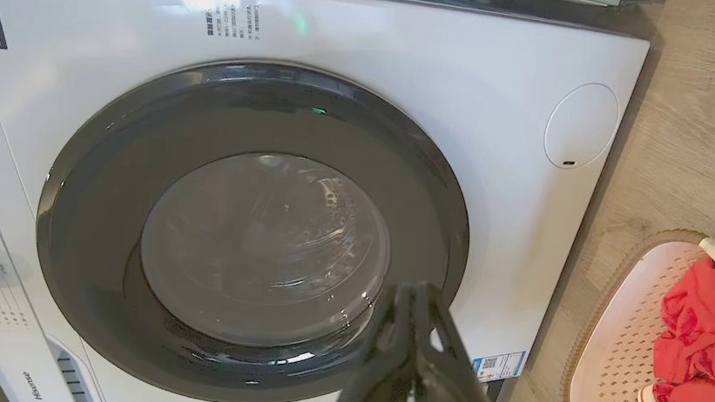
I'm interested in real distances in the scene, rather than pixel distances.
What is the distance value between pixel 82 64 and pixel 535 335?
0.74 meters

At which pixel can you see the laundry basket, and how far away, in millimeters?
[611,365], 465 millimeters

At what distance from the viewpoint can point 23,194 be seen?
1.559 ft

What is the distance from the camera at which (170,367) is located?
1.878 ft

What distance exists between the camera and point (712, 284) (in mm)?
354

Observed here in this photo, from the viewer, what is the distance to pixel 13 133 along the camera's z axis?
450mm

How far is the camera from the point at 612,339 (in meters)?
0.45

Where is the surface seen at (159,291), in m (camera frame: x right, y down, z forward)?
(-0.247, 0.114, 0.557)

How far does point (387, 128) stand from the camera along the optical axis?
456 millimetres

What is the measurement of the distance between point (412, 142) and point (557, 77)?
206 millimetres

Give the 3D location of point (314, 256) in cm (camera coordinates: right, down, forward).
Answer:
(-5.9, 7.6, 59.1)

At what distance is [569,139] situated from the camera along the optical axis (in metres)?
0.54

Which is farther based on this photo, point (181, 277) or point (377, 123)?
point (181, 277)

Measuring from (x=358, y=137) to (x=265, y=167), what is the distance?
0.397ft

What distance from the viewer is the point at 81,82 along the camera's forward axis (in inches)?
17.19

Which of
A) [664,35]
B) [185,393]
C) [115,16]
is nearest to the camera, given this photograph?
[115,16]

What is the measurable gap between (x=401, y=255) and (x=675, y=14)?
46.7cm

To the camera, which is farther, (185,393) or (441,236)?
(185,393)
